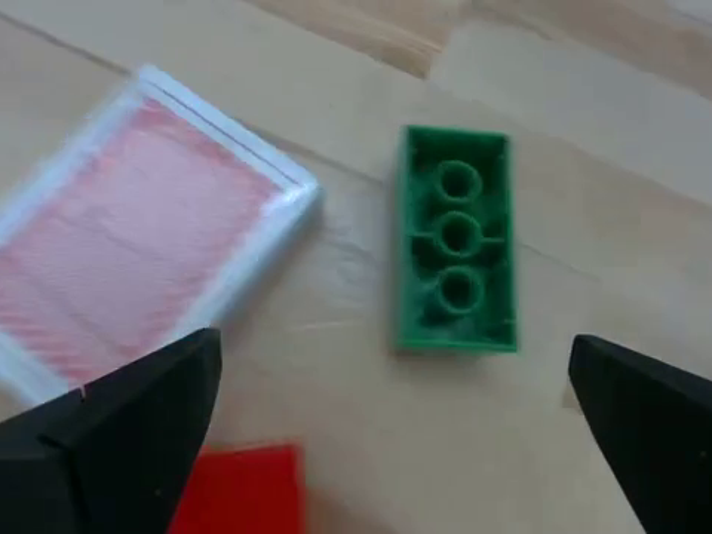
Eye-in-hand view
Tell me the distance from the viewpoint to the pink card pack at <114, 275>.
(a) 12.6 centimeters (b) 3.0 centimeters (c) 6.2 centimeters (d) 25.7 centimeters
(a) 12.6 centimeters
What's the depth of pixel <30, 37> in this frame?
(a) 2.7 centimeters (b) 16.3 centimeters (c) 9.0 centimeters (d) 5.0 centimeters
(b) 16.3 centimeters
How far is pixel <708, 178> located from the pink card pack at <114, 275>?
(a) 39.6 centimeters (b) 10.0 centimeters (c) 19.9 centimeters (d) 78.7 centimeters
(c) 19.9 centimeters
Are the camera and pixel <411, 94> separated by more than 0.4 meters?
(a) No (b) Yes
(a) No
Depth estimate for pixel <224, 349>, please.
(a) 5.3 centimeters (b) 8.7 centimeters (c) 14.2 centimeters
(c) 14.2 centimeters
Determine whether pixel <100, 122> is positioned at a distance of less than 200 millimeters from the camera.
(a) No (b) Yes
(b) Yes
